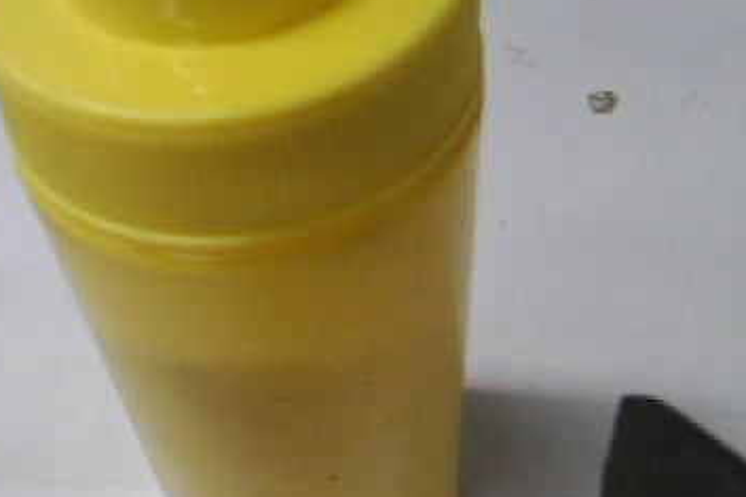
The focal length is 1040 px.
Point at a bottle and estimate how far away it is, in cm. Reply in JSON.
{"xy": [225, 7], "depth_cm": 10.4}
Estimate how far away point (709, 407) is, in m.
0.254
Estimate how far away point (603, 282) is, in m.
0.279
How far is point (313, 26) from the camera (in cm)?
10.8
